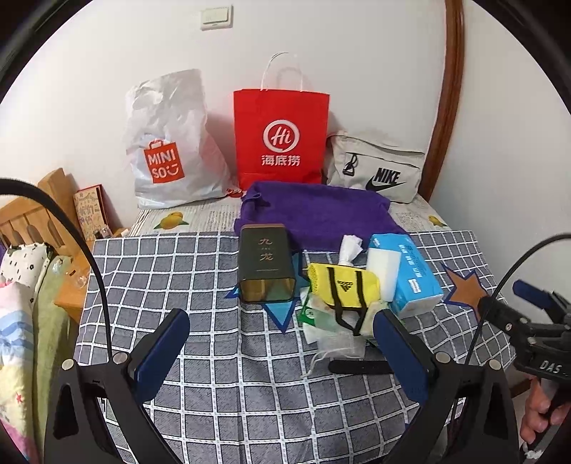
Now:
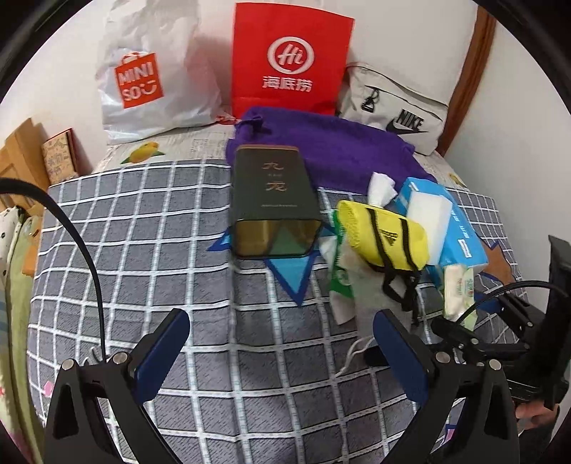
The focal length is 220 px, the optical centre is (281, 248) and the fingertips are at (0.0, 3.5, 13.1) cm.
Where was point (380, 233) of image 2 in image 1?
[336, 284]
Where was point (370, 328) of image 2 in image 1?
[327, 345]
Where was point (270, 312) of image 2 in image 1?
[264, 336]
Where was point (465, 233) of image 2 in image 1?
[418, 273]
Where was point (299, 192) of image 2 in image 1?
[281, 261]
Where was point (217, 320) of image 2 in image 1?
[230, 340]
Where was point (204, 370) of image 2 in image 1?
[220, 371]
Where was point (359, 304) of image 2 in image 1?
[320, 331]
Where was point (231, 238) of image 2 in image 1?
[239, 290]
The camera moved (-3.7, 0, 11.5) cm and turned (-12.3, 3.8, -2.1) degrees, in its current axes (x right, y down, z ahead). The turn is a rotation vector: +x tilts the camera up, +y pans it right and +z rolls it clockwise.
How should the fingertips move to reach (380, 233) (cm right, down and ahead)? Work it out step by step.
Match in image 1: (336, 284)
Lens distortion: too large to triangulate
Depth ≈ 19.2 cm
Right of the camera ≈ 9.3 cm
Down from the camera ≈ -1.3 cm
From the fingertips = (right, down, depth) - fingertips = (9.3, -1.3, 19.2) - (0.0, 3.5, 13.1) = (9.3, -4.8, 6.1) cm
Between the fingers? no
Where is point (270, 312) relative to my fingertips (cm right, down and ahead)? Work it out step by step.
Match in image 1: (264, 336)
Lens distortion: too large to triangulate
Depth ≈ 19.1 cm
Right of the camera ≈ -1.0 cm
Down from the camera ≈ 5.8 cm
From the fingertips = (right, down, depth) - fingertips = (-1.0, 5.8, 19.1) - (0.0, 3.5, 13.1) = (-1.0, 2.3, 6.0) cm
Between the fingers? no
